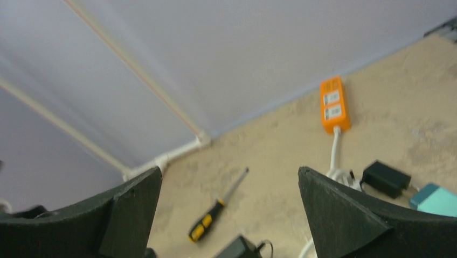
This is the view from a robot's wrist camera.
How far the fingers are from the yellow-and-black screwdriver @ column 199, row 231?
about 14.7 in
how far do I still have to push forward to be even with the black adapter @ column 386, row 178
about 3.5 in
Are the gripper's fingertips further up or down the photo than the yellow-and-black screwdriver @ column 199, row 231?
up
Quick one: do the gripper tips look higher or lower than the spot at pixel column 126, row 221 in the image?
higher
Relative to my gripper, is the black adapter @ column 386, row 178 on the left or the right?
right
